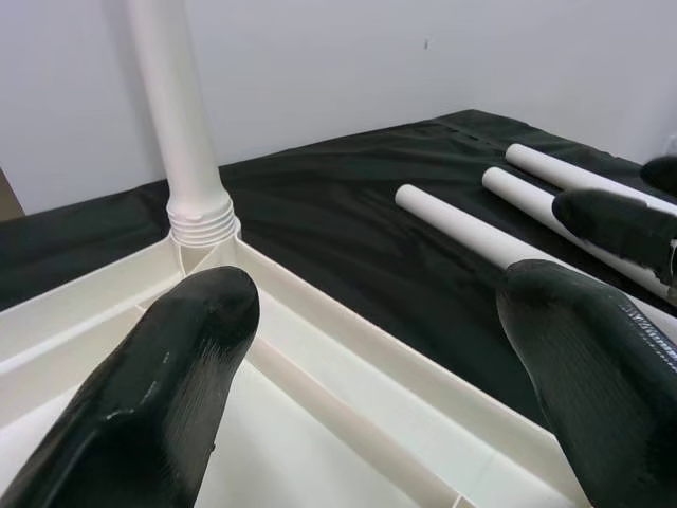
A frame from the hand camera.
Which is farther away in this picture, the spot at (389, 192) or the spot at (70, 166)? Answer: the spot at (389, 192)
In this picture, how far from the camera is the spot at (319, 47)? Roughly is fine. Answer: ~21 inches
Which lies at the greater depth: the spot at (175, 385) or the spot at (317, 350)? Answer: the spot at (317, 350)
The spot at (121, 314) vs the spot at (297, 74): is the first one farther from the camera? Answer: no
